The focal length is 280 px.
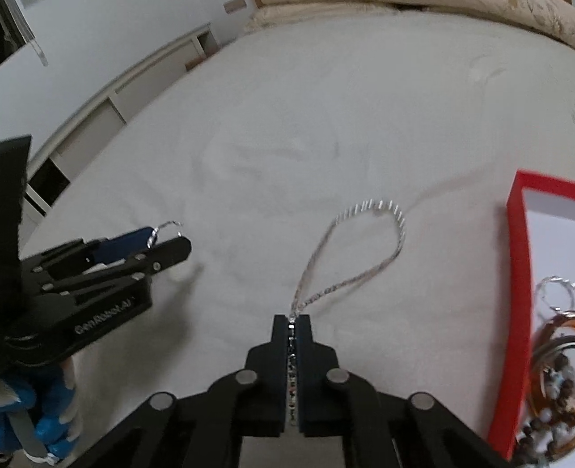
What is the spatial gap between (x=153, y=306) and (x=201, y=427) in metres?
0.196

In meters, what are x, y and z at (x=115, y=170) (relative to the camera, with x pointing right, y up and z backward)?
(-0.360, 0.138, -0.484)

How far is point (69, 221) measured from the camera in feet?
1.454

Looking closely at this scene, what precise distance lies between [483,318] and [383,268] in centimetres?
7.7

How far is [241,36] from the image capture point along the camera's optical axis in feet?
3.726

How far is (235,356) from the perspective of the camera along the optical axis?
6.74 inches

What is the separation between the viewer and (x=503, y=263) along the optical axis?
0.483ft

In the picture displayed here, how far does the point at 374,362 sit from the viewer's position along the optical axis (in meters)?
0.142

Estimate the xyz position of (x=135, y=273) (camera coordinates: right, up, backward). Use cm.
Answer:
(-8.9, -2.2, -14.1)

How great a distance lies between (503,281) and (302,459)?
17.0 cm

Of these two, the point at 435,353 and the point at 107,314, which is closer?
the point at 107,314

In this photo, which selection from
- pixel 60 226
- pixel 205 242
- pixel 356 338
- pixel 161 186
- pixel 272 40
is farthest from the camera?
pixel 272 40

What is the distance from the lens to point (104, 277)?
12.0 cm

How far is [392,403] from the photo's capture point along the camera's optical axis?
0.066m

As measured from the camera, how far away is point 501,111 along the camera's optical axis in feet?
0.798

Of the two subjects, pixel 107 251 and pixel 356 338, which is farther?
pixel 107 251

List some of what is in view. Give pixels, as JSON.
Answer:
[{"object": "silver chain necklace", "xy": [358, 262]}]

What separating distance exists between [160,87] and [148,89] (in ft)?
0.302
